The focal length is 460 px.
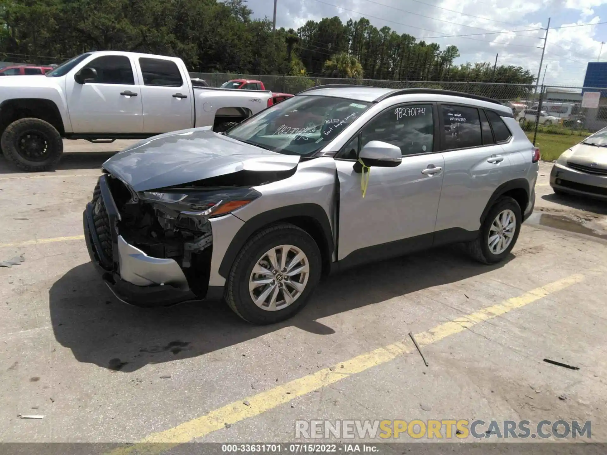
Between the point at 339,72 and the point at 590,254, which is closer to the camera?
the point at 590,254

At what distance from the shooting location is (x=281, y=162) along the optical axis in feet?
11.1

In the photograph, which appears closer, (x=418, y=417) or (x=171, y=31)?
(x=418, y=417)

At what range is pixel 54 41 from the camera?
41.6 metres

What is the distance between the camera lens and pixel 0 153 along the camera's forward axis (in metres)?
9.06

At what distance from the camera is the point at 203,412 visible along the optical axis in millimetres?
2641

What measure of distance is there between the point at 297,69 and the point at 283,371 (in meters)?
57.3

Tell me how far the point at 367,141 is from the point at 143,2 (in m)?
44.5

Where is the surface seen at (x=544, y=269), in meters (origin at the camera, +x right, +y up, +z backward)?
(2.71, -0.48, -5.18)

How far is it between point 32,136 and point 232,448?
7.59 m

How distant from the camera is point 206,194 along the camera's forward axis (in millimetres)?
3092

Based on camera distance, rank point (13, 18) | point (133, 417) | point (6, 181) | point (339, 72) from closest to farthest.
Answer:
1. point (133, 417)
2. point (6, 181)
3. point (13, 18)
4. point (339, 72)

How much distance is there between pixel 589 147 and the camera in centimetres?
884

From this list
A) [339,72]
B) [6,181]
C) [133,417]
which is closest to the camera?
[133,417]

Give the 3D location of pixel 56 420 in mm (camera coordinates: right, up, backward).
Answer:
(-1344, -1050, -2502)

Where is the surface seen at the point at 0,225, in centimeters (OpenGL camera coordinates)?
(-355, 3, -538)

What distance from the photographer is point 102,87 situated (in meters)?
8.40

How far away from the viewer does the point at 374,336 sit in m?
3.57

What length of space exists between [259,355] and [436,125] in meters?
2.67

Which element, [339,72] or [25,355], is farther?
[339,72]

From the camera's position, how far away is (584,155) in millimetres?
8469

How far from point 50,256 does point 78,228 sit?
2.90 ft

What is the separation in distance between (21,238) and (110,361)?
110 inches
